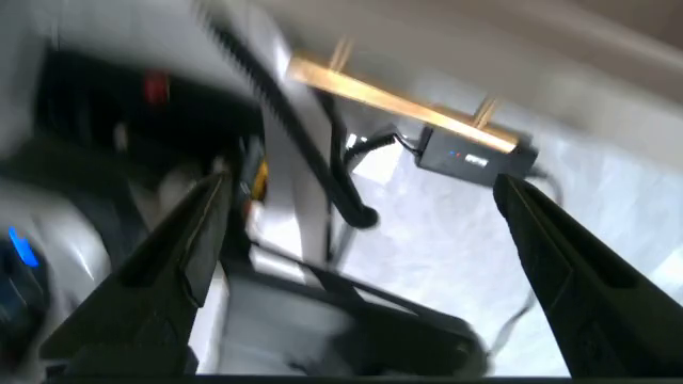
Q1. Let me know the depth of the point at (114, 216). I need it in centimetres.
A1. 25.7 cm

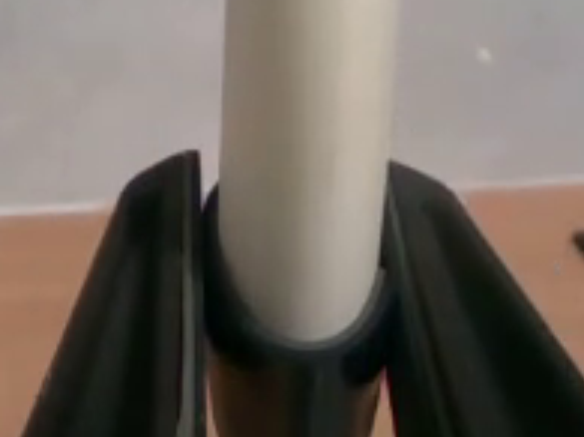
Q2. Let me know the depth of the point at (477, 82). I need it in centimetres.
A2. 72.6 cm

